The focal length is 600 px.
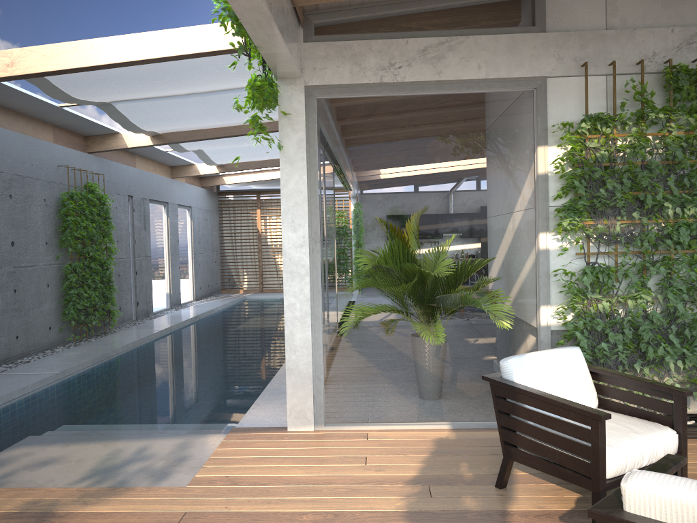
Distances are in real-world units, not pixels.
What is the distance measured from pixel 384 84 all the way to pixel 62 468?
3530 mm

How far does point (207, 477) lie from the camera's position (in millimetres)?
3798

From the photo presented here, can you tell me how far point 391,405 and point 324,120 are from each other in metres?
2.27

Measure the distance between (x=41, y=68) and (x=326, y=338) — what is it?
13.2 ft

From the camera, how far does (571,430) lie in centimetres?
306

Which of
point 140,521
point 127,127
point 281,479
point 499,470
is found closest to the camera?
point 140,521

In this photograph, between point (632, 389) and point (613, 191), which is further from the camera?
point (613, 191)

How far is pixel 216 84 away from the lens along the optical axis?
289 inches

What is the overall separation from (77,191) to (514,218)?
25.2ft

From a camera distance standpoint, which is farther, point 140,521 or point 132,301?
point 132,301

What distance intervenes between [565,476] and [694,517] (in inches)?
60.1

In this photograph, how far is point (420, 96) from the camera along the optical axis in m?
4.61

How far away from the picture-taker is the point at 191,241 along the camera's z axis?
51.6 feet

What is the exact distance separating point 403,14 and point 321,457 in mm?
3300

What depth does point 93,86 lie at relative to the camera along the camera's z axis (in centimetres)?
701

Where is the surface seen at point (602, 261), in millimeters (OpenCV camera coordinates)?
(1921, -3, 4561)

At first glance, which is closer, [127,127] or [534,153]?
[534,153]

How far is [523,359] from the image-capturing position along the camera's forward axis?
11.6 feet

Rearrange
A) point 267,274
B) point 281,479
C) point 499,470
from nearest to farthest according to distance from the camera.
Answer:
point 499,470 → point 281,479 → point 267,274

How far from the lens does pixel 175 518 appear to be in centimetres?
323

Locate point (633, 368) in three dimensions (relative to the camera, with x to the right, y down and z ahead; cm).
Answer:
(209, 79, 444)

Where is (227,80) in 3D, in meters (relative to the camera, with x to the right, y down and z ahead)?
(-1.45, -2.16, 7.21)

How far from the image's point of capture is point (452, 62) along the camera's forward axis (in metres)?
4.53
